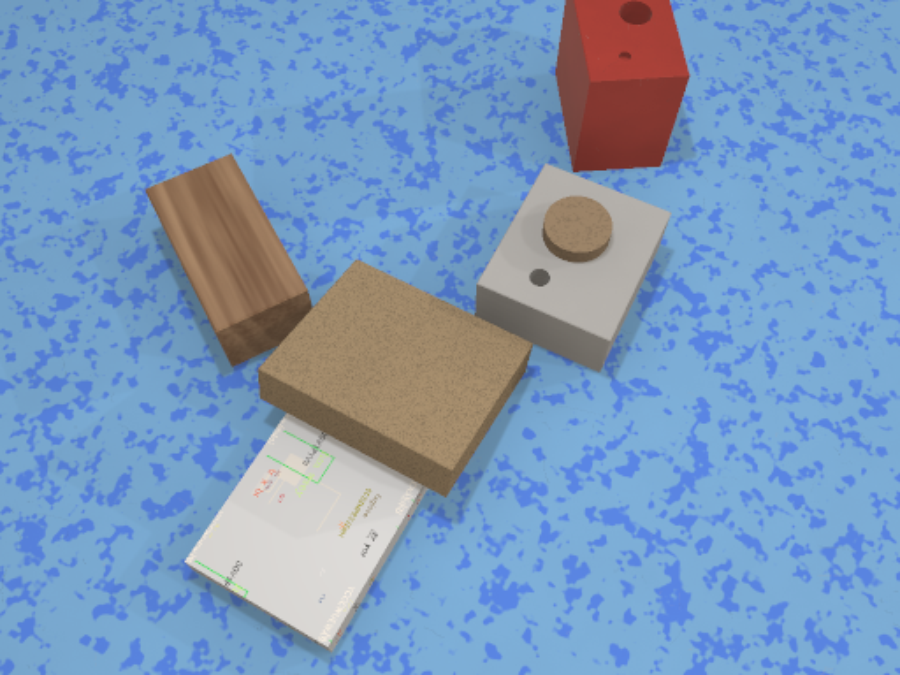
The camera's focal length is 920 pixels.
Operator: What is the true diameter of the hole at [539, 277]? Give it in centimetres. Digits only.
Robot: 1.0
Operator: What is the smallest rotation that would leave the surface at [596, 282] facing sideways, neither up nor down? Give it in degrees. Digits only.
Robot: 90
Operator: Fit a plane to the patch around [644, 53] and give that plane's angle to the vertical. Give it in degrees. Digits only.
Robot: 90
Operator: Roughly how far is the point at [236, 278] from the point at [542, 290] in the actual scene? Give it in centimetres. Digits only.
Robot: 14.8
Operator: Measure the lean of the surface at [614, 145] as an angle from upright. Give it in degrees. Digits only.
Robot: 0
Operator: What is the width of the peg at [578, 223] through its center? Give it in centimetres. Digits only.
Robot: 3.4
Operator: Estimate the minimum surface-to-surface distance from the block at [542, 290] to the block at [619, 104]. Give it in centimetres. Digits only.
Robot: 2.7
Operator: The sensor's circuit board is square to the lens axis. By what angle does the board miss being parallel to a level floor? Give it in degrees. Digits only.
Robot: 28
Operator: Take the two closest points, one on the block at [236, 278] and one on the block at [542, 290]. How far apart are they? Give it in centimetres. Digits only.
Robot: 8.1
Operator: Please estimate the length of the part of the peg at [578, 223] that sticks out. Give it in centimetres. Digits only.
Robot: 0.9
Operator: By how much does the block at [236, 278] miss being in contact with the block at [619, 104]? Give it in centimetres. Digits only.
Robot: 16.9
